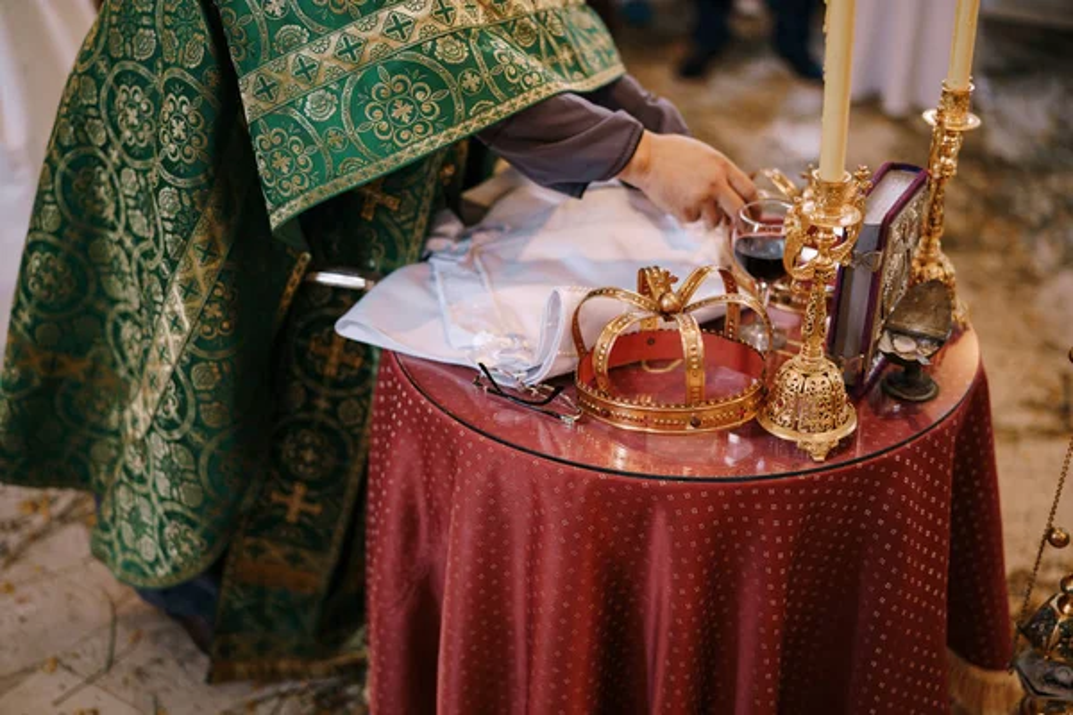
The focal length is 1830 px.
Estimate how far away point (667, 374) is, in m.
2.007
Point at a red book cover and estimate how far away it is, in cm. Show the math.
Position in the image: (877, 270)
Endpoints: (846, 385), (907, 165)
Size in the image = √((907 - 846)² + (385 - 165)²) = 228 px
Actual size ≈ 24.1 cm
Distance = focal length · actual size / size in the image = 1830 · 24.1 / 228 = 193.4 cm
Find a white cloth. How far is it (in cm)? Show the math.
Position in the image: (526, 281)
Endpoints: (344, 335), (719, 231)
Size in the image = √((719 - 344)² + (335 - 231)²) = 389 px
Actual size ≈ 45.0 cm
Distance = focal length · actual size / size in the image = 1830 · 45.0 / 389 = 211.7 cm
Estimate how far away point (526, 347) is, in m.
1.999
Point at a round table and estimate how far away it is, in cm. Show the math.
Position in the image: (678, 556)
Endpoints: (367, 551), (1000, 556)
Size in the image = √((1000 - 367)² + (556 - 551)²) = 633 px
Actual size ≈ 67.1 cm
Distance = focal length · actual size / size in the image = 1830 · 67.1 / 633 = 194.0 cm
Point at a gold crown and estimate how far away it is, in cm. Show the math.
Position in the image: (671, 349)
Endpoints: (580, 358), (769, 344)
Size in the image = √((769 - 580)² + (358 - 344)²) = 190 px
Actual size ≈ 19.9 cm
Distance = focal length · actual size / size in the image = 1830 · 19.9 / 190 = 191.7 cm
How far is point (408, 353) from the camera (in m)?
2.034
